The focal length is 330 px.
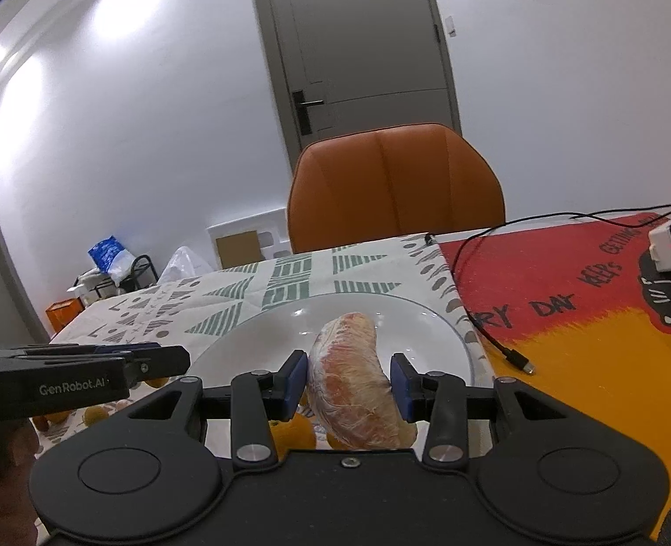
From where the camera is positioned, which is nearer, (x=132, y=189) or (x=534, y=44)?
(x=534, y=44)

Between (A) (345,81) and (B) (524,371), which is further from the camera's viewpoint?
(A) (345,81)

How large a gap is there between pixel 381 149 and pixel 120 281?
67.85 inches

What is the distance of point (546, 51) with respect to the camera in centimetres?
61.6

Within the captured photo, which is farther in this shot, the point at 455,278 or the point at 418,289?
the point at 455,278

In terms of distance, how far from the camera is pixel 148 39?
1259 mm

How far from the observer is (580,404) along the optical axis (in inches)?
6.54

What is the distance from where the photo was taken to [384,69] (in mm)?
1377

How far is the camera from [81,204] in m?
1.660

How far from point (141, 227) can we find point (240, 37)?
1.226 m

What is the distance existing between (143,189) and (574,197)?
6.691 ft

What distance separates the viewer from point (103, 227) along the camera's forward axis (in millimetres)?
1734

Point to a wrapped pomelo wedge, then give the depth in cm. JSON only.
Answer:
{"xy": [352, 381], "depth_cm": 11.3}

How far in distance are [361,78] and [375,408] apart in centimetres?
163.8

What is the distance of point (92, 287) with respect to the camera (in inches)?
67.86

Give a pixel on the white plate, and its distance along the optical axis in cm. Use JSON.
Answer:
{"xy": [271, 337], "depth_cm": 27.9}

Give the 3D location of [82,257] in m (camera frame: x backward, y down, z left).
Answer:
(-1.815, -0.121, 1.806)

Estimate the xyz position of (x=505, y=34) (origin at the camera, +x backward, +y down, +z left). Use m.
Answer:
(-0.775, -0.818, -0.562)

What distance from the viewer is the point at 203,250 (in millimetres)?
1793
